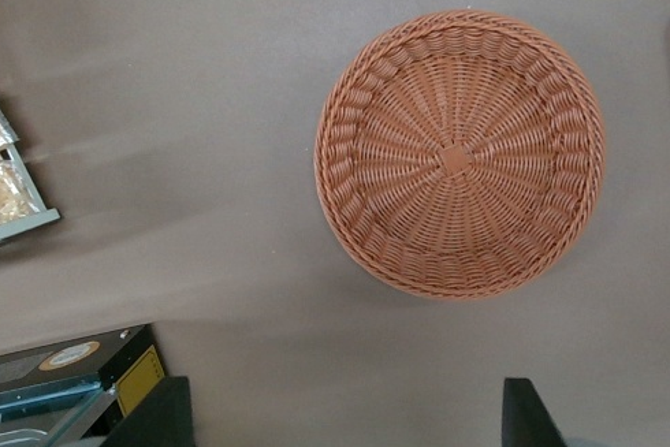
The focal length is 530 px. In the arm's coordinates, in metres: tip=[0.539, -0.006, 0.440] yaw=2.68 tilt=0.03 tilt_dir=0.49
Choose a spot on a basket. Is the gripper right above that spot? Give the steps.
Basket: pixel (458, 155)
Where the gripper would land: (384, 189)
Gap right in the picture ~ 0.080 m
Gap up in the picture ~ 0.037 m
Picture right, in the arm's axes = (cos(yaw), sin(yaw)) = (cos(2.68), sin(2.68)) = (-0.895, 0.445)
Picture up, in the arm's axes = (-sin(yaw), cos(yaw)) = (-0.445, -0.895)
Move = gap right * picture right + gap up * picture up = 0.080 * (-0.895, 0.445) + 0.037 * (-0.445, -0.895) = (-0.088, 0.002) m
New position = tip + move = (0.539, -0.006) + (-0.088, 0.002) = (0.451, -0.004) m
Distance to move = sqrt((-0.088)**2 + 0.002**2) = 0.088 m
Lined up (within 0.02 m)? 0.088 >= 0.02, so no
